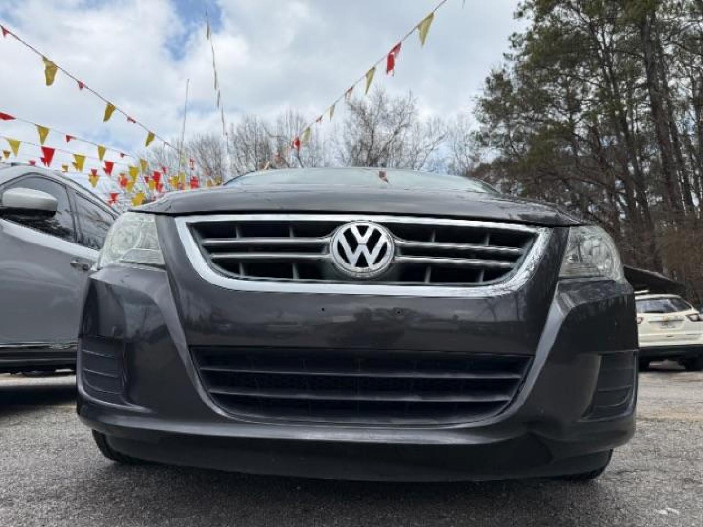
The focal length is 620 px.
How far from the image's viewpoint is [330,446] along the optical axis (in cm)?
169

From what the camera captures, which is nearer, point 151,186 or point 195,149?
point 151,186

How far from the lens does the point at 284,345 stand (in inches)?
68.8

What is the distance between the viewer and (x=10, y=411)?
13.8 feet

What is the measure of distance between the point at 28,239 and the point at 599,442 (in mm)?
3219

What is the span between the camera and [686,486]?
244 cm

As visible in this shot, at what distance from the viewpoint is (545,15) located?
21.7m

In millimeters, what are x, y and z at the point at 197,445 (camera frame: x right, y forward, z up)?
(-435, 1755, -515)

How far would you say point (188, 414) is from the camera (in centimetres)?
177

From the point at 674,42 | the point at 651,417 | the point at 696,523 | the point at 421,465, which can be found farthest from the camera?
the point at 674,42

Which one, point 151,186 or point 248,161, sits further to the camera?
point 248,161

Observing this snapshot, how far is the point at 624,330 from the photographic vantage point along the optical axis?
1951 mm

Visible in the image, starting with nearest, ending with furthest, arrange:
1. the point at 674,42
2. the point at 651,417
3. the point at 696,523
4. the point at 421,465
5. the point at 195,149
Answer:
the point at 421,465 → the point at 696,523 → the point at 651,417 → the point at 674,42 → the point at 195,149

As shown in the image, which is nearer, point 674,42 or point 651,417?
point 651,417

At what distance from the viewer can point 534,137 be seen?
21.9 metres

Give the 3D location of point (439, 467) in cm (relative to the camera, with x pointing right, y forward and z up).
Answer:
(24, 172, -56)

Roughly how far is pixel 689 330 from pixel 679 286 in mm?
8321

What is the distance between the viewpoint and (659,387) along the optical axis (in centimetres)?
742

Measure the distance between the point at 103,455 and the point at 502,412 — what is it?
1.75 meters

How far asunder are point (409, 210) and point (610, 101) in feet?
69.1

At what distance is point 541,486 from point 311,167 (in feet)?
7.32

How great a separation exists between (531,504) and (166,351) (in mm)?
1381

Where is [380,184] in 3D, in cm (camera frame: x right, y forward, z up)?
(13, 281, 36)
